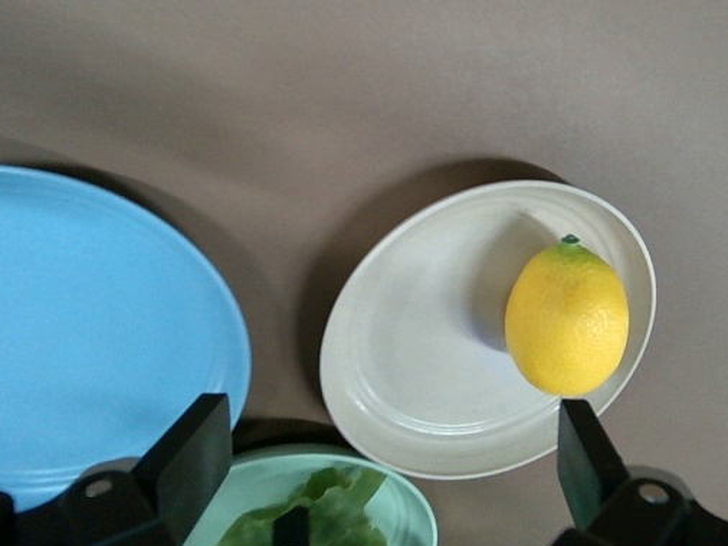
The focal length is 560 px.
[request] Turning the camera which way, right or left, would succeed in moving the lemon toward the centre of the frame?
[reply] Right.
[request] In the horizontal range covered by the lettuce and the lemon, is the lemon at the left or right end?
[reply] Right.
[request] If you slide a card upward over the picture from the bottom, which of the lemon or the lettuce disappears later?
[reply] The lemon.
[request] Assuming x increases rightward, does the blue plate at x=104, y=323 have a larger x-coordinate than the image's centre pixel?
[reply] No.
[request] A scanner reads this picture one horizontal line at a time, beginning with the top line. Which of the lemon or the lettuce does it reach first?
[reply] The lemon.
